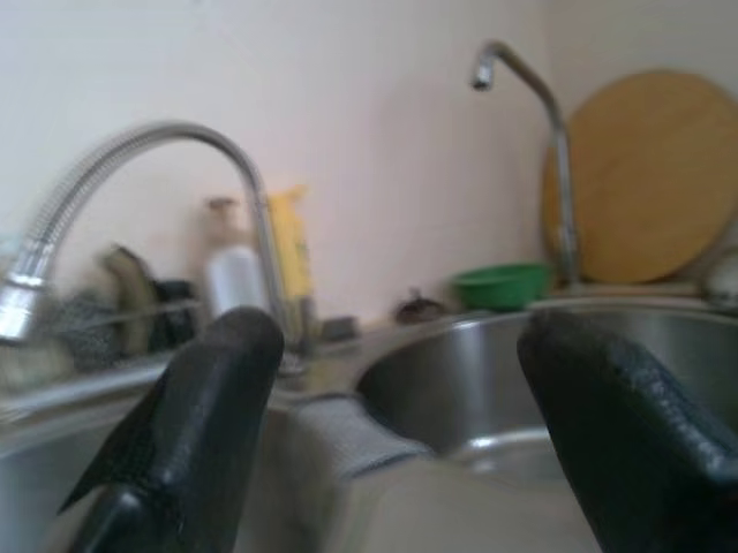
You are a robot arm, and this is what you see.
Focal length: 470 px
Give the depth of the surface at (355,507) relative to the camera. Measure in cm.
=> 23.6
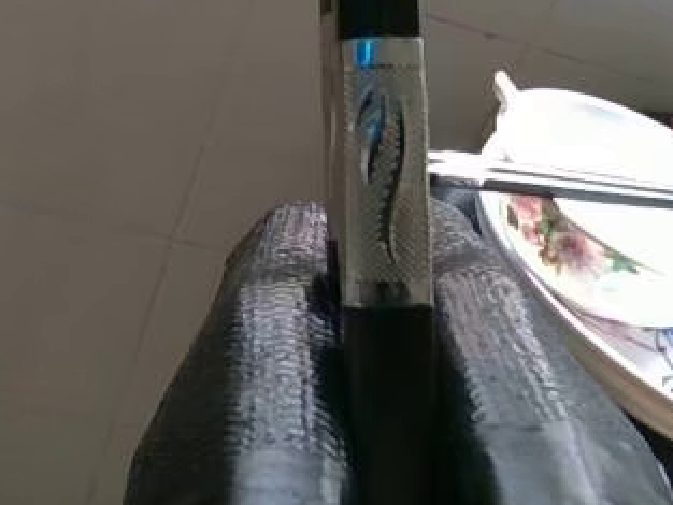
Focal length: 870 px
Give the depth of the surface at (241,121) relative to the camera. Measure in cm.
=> 58.0
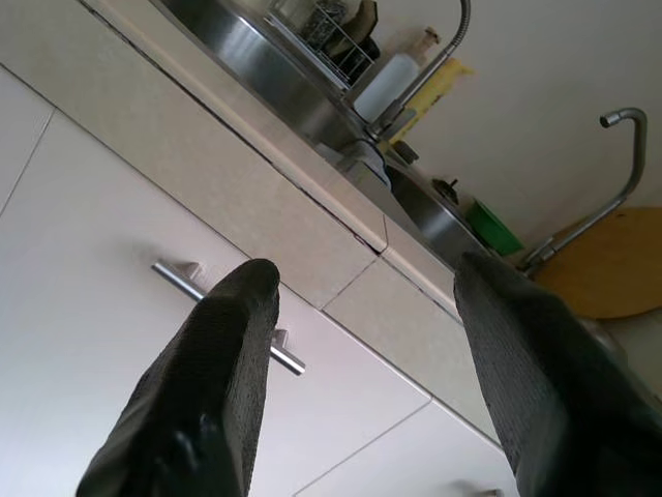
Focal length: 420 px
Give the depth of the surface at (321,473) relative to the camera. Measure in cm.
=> 43.2
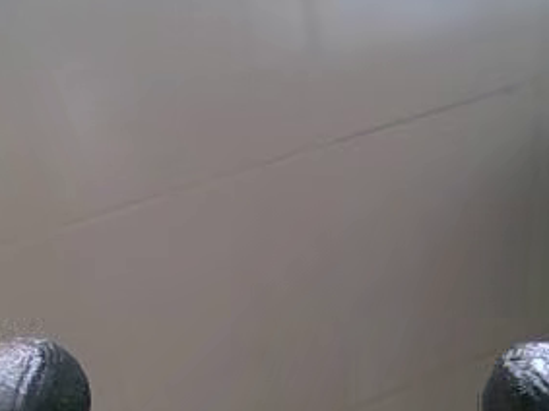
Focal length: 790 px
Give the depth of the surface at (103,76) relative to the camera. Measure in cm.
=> 44.0
